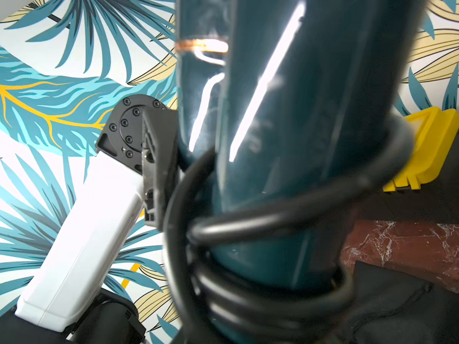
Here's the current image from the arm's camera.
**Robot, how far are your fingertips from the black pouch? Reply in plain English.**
The gap is 33.9 cm.

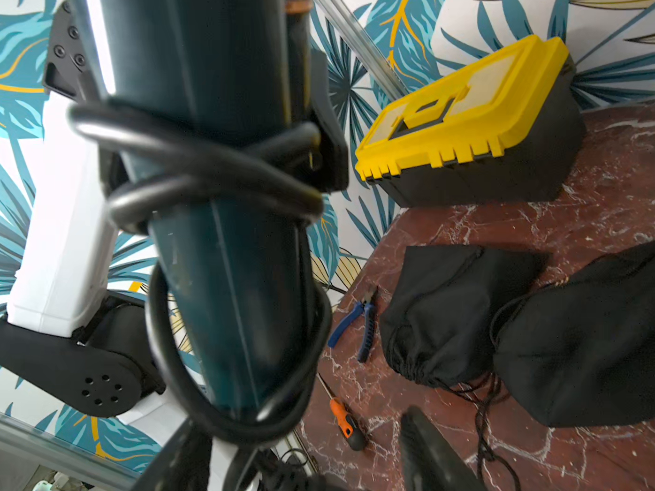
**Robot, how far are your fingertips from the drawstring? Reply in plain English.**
The gap is 39.2 cm.

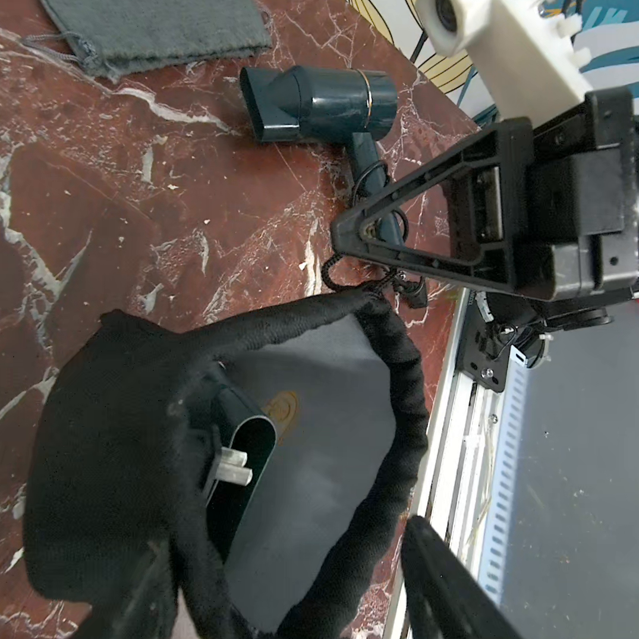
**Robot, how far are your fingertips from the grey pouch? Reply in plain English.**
The gap is 44.4 cm.

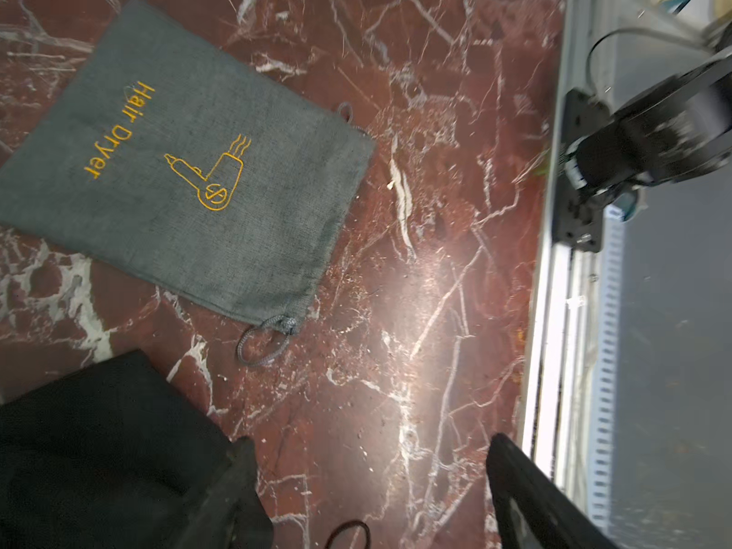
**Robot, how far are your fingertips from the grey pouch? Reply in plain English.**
The gap is 27.9 cm.

